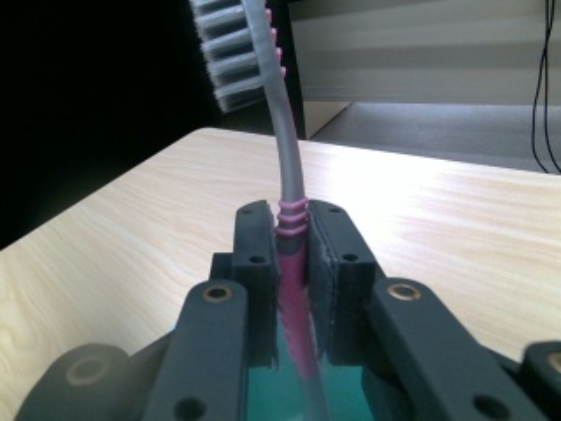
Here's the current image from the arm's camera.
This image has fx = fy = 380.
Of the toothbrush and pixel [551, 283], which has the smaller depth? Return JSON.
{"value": "toothbrush"}
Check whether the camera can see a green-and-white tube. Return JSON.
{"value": false}
